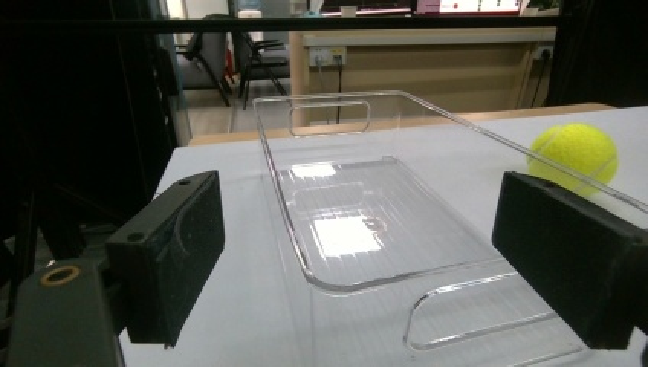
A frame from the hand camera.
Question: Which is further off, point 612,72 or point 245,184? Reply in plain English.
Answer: Comparing point 612,72 with point 245,184, the object at greater depth is point 612,72.

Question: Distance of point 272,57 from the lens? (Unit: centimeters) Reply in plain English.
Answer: The z-distance from the camera to point 272,57 is 302.3 centimetres.

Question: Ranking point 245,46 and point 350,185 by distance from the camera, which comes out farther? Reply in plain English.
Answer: Of point 245,46 and point 350,185, the one sitting further away is point 245,46.

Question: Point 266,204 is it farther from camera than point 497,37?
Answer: No.

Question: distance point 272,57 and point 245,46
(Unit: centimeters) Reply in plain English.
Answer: Going straight from point 272,57 to point 245,46 covers 26.1 centimetres.

